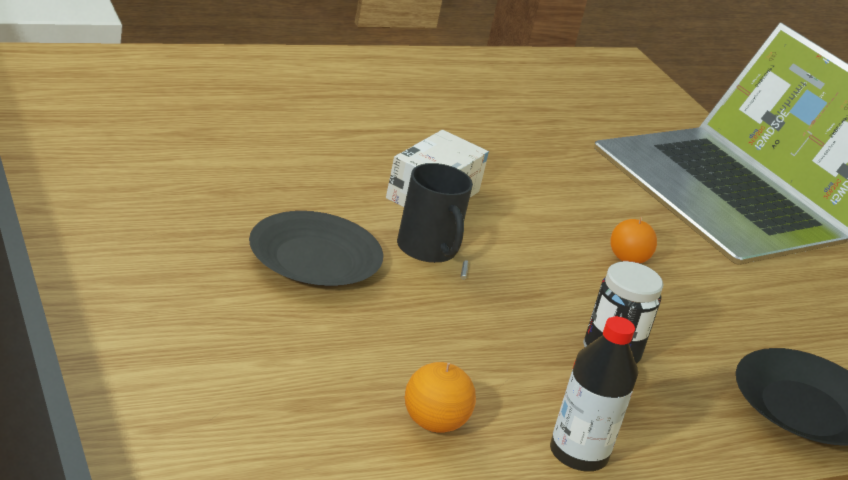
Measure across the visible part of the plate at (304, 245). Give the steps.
True size ≈ 16.5 cm
Endpoints: (249, 236), (382, 259)
Size in the image = sqrt((382 - 249)^2 + (259 - 236)^2) = 135 px
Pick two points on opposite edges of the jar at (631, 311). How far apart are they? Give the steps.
True size ≈ 7.1 cm
Endpoints: (596, 299), (654, 319)
Size in the image = sqrt((654 - 596)^2 + (319 - 299)^2) = 61 px
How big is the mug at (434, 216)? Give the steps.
True size ≈ 12.8 cm
Endpoints: (425, 261), (445, 164)
Size in the image = sqrt((445 - 425)^2 + (261 - 164)^2) = 99 px
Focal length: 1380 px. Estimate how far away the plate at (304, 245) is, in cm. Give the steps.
Distance = focal length * true size / size in the image = 1380 * 16.5 / 135 = 168.7 cm
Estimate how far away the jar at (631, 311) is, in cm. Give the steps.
Distance = focal length * true size / size in the image = 1380 * 7.1 / 61 = 160.6 cm
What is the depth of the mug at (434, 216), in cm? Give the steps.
Distance = focal length * true size / size in the image = 1380 * 12.8 / 99 = 178.4 cm
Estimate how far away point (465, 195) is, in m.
1.716
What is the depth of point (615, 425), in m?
1.437
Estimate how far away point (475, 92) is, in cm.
220.8
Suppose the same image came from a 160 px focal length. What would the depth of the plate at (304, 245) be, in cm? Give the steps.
Distance = focal length * true size / size in the image = 160 * 16.5 / 135 = 19.6 cm
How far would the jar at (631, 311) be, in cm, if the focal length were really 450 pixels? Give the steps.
Distance = focal length * true size / size in the image = 450 * 7.1 / 61 = 52.4 cm
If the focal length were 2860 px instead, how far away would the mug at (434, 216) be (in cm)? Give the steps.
Distance = focal length * true size / size in the image = 2860 * 12.8 / 99 = 369.8 cm
